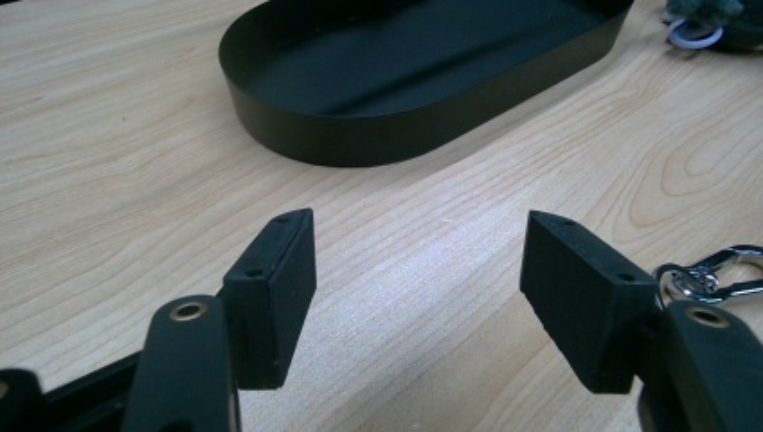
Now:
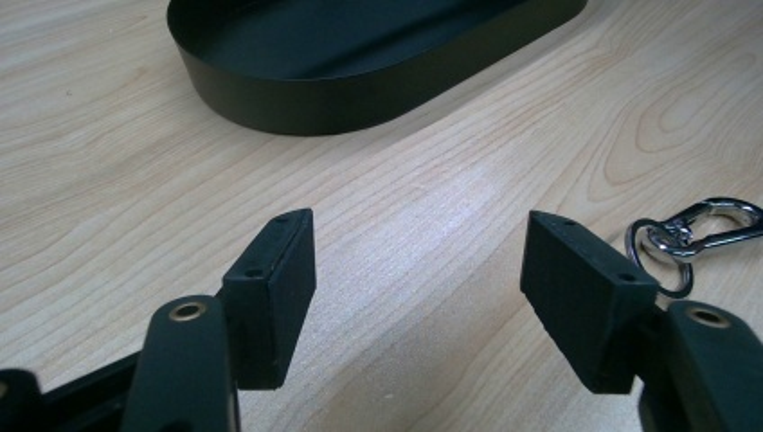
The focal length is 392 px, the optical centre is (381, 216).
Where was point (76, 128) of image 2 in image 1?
[130, 152]
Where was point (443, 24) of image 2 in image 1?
[473, 62]
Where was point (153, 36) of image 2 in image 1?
[201, 67]
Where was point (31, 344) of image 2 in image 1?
[86, 354]
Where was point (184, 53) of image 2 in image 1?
[229, 83]
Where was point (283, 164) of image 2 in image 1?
[319, 194]
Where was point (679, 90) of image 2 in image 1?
[705, 135]
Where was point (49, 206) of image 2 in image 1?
[104, 224]
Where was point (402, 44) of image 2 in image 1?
[433, 81]
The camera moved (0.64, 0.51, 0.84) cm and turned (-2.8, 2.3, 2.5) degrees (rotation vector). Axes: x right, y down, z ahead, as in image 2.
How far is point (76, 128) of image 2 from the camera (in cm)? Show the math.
Match in image 1: (130, 152)
Lens distortion: small
With the camera's turn undone = (130, 152) rotated by (2.8, -2.3, -2.5) degrees = (102, 142)
Shift in x = 102 − 76 = 26 px
Pixels from centre = 102 − 381 = -279 px
Depth = (focal length × move right − pixels from centre × move ahead) / shift = (392 × 0.64 − (-279) × 0.84) / 26 = (250.88 − (-234.36)) / 26 = 485.24 / 26 = 18.7 cm
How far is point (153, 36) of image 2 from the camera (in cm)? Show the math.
Match in image 1: (201, 67)
Lens distortion: small
With the camera's turn undone = (201, 67) rotated by (2.8, -2.3, -2.5) degrees = (171, 50)
Shift in x = 171 − 153 = 18 px
Pixels from centre = 171 − 381 = -210 px
Depth = (focal length × move right − pixels from centre × move ahead) / shift = (392 × 0.64 − (-210) × 0.84) / 18 = (250.88 − (-176.4)) / 18 = 427.28 / 18 = 23.7 cm
